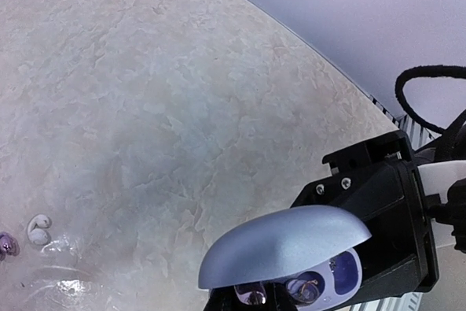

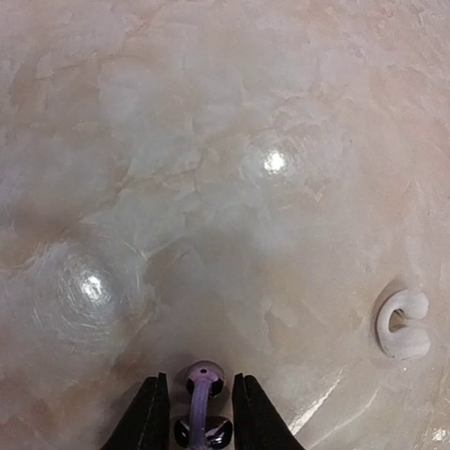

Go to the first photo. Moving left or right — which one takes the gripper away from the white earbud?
right
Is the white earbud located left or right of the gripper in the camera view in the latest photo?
right
